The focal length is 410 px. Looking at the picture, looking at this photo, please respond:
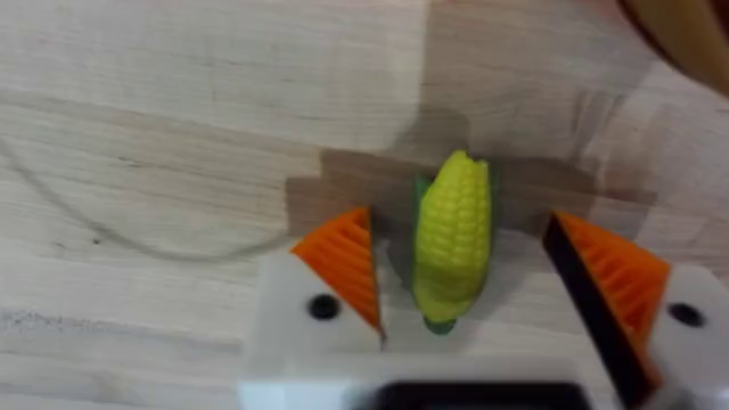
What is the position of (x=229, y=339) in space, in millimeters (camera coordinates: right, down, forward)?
(-80, 79, 252)

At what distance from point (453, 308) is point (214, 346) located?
0.150 metres

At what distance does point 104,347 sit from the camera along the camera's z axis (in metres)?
0.258

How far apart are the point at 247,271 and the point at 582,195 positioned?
169mm

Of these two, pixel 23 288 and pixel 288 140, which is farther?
pixel 23 288

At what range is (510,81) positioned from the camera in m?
0.162

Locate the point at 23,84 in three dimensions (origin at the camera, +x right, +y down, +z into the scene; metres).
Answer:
(-0.135, -0.050, 0.165)

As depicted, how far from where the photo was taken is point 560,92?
0.539 feet

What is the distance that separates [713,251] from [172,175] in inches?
10.45

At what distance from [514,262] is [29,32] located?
0.231m

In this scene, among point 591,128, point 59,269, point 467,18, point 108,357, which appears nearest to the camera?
point 467,18

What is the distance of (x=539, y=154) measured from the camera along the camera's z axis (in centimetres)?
17.9

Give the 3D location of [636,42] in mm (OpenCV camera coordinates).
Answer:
(102, -62, 153)

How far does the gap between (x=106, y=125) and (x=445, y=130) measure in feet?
0.468

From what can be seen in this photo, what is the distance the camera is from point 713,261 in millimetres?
212

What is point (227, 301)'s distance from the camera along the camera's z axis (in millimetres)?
233

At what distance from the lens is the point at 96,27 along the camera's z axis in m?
0.153

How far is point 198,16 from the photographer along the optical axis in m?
0.150

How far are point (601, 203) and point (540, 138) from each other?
0.049 m

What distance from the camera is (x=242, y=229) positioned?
8.03 inches

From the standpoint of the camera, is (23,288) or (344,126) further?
(23,288)

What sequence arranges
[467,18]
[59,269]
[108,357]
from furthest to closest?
[108,357], [59,269], [467,18]

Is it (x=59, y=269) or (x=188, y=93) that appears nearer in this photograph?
(x=188, y=93)
